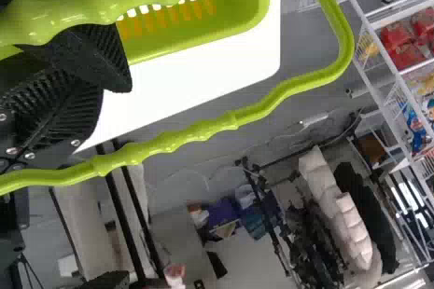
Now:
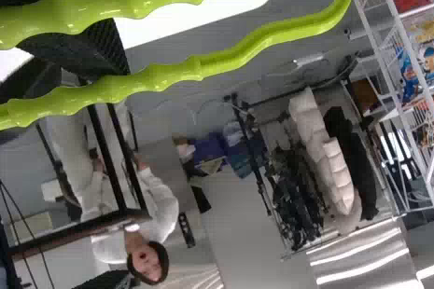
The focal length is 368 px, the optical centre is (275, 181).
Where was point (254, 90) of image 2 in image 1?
[263, 153]
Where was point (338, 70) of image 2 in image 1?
[343, 127]
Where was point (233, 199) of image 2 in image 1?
[249, 262]
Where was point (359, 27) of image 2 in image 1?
[360, 86]
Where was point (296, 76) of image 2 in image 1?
[303, 136]
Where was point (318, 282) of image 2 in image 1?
out of view
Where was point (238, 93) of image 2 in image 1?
[248, 157]
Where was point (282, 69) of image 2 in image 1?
[289, 130]
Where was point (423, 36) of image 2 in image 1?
[424, 90]
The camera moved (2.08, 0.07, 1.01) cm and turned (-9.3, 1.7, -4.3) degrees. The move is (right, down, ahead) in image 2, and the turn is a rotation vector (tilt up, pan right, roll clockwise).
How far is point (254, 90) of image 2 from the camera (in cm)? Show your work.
Same point in image 1: (263, 153)
Lens distortion: small
Without the rotation = (263, 153) rotated by (9.3, -1.7, 4.3) degrees = (256, 90)
Parallax in x = 256 - 254 = 2 px, too small to triangulate
Depth by eye ~ 337.1 cm
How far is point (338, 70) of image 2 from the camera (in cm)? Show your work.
Same point in image 1: (343, 127)
Lens distortion: small
Without the rotation = (343, 127) rotated by (9.3, -1.7, 4.3) degrees = (340, 70)
Parallax in x = 340 - 338 = 2 px, too small to triangulate
Depth by eye ~ 358.4 cm
